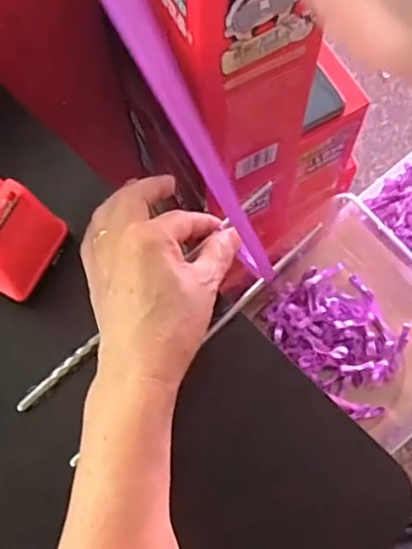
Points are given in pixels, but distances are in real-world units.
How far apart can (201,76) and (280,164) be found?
0.189m

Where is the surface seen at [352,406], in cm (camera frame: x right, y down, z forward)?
(22.1, 20.0, 81.5)

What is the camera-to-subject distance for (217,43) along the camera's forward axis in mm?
404

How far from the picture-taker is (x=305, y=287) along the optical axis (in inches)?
34.19

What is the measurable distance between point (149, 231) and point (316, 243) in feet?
1.991

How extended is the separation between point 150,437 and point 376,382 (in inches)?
24.30

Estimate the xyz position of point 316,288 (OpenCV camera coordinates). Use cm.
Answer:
(17.0, 2.7, 86.5)

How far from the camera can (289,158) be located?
0.606m

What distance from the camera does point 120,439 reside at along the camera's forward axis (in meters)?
0.278

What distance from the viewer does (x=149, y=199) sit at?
0.375 metres

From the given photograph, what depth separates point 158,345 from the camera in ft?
0.974

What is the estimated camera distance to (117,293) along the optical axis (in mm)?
319

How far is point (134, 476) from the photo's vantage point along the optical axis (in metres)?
0.273

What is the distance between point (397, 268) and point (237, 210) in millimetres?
654

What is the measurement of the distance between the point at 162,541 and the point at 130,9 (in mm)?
238

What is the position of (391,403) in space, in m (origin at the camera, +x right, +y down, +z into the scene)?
(0.278, 0.196, 0.813)

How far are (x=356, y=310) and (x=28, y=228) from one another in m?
0.624

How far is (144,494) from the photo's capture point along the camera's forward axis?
272 millimetres
